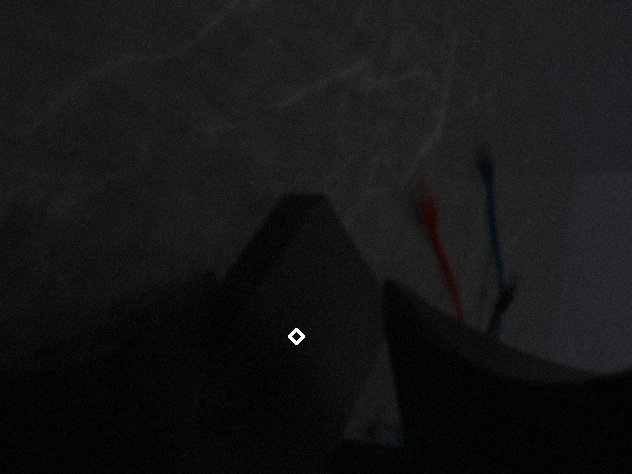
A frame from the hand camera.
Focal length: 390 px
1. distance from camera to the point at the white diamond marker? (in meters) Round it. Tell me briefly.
Around 0.16 m.
